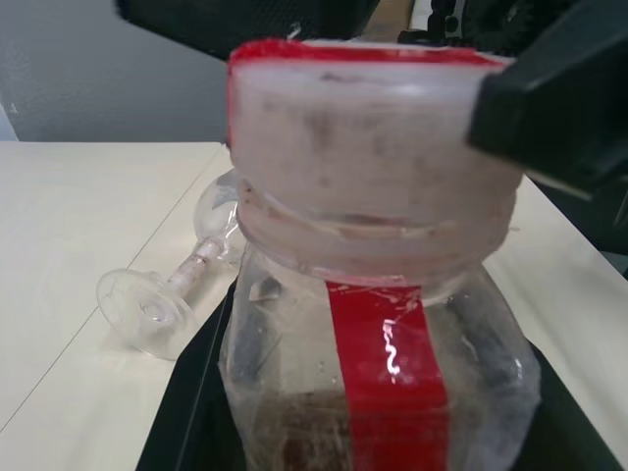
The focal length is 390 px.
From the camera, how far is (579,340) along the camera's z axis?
0.792 feet

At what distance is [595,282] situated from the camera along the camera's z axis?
11.31 inches

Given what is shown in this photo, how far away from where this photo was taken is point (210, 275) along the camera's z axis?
301 millimetres

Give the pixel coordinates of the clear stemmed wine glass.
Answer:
(177, 286)

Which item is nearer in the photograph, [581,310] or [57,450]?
[57,450]

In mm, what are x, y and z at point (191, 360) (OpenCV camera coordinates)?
(-21, 21, 66)

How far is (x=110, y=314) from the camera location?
0.26 meters

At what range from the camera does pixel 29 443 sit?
0.20 metres

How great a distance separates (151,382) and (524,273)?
10.81 inches

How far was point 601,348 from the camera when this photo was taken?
0.771ft

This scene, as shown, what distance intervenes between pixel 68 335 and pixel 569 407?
290mm

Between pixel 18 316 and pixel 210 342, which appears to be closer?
pixel 210 342

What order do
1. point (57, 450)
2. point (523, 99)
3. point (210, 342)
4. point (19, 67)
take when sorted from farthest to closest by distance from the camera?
point (19, 67) → point (57, 450) → point (210, 342) → point (523, 99)

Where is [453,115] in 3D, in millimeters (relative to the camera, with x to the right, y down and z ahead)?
(21, -19, 59)

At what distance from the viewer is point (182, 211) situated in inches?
15.81

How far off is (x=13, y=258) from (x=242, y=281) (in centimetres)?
37.2

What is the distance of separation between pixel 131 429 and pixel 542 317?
0.26m

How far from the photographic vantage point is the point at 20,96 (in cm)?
64.4
